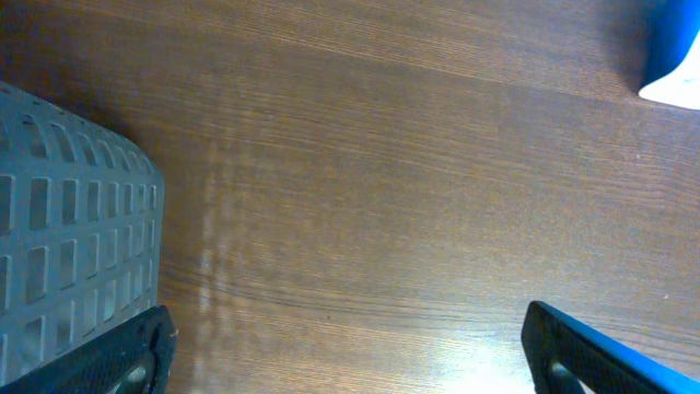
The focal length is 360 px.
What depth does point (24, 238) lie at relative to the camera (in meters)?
0.17

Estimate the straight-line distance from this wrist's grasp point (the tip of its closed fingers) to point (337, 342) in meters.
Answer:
0.30

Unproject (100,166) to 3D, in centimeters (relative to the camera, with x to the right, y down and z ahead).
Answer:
(-16.5, -2.0, 23.1)

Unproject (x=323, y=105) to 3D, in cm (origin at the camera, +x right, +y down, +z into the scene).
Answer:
(-3.0, -9.6, 37.2)

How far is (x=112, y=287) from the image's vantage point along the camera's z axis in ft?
0.85

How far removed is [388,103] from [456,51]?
9.2cm

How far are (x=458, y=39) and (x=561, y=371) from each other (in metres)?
0.37

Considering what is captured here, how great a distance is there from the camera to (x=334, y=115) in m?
0.37

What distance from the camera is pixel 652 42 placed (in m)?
0.39

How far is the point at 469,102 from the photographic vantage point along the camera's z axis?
0.38 metres

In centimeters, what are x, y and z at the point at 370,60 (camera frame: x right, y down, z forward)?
(1.9, -14.4, 37.4)

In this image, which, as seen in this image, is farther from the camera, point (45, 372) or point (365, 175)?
point (365, 175)

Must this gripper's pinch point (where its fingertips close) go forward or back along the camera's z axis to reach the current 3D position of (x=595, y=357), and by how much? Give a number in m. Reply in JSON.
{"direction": "back", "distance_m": 0.027}

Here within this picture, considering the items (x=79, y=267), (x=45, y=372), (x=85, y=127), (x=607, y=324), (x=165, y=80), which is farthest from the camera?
(x=607, y=324)

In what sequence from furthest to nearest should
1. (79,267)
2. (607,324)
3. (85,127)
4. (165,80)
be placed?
(607,324) → (165,80) → (85,127) → (79,267)

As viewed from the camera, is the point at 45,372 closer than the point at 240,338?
Yes

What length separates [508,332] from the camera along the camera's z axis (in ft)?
1.26

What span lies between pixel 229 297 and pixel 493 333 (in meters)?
0.29

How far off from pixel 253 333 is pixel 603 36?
496 millimetres

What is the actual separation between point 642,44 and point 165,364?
518 mm

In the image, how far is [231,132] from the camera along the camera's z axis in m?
0.37

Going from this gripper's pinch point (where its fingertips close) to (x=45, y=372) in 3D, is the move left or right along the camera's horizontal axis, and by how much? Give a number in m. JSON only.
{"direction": "left", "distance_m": 0.053}

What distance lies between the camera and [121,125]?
363mm

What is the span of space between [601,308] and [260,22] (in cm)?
48.1

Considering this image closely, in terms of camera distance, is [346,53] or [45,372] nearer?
[45,372]

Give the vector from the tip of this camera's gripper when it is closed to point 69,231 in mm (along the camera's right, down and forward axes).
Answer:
(-161, -14, 106)

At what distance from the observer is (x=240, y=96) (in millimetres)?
368
